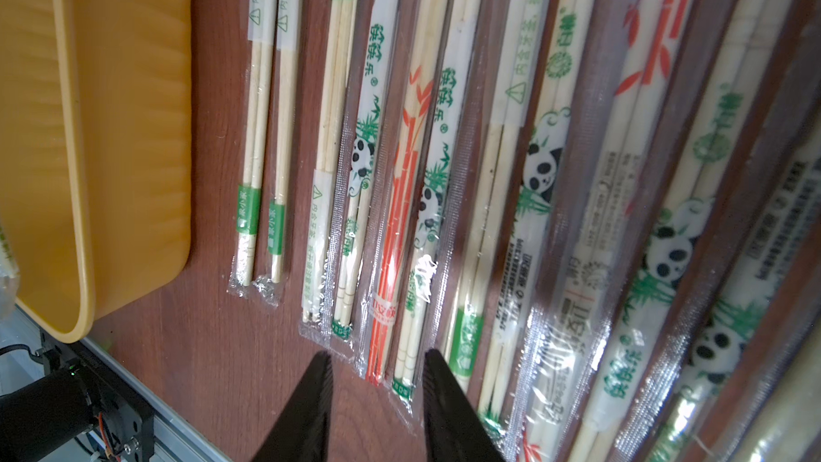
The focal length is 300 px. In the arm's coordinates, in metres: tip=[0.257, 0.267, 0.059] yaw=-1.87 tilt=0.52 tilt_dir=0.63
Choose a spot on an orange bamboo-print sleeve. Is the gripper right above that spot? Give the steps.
Orange bamboo-print sleeve: at (395, 193)
Going straight down, the gripper lands at: (427, 306)
Offset right in the image ~ -0.015 m
Offset up in the image ~ 0.047 m
Image right, in the arm's axes = (cos(yaw), sin(yaw)) = (cos(-1.87), sin(-1.87)) = (-0.295, -0.956)
Image up, in the arm's axes = (-sin(yaw), cos(yaw)) = (0.956, -0.295)
Move = offset right * image right + offset up * image up = -0.015 * (-0.295, -0.956) + 0.047 * (0.956, -0.295) = (0.049, 0.000) m
Goal = tip + move = (0.257, 0.267) + (0.049, 0.000) = (0.306, 0.267) m
Length of the move = sqrt(0.049**2 + 0.000**2) = 0.049 m
Lined up (within 0.02 m)? 0.049 >= 0.02, so no
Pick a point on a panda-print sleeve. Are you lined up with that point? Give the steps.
Panda-print sleeve: at (429, 193)
Going straight down, the gripper lands at: (427, 306)
Offset right in the image ~ -0.001 m
Offset up in the image ~ 0.047 m
Image right, in the arm's axes = (cos(yaw), sin(yaw)) = (cos(-1.87), sin(-1.87)) = (-0.295, -0.956)
Image up, in the arm's axes = (-sin(yaw), cos(yaw)) = (0.956, -0.295)
Move = offset right * image right + offset up * image up = -0.001 * (-0.295, -0.956) + 0.047 * (0.956, -0.295) = (0.045, -0.013) m
Goal = tip + move = (0.257, 0.267) + (0.045, -0.013) = (0.302, 0.254) m
Length of the move = sqrt(0.045**2 + (-0.013)**2) = 0.047 m
Lined up (within 0.02 m)? 0.047 >= 0.02, so no
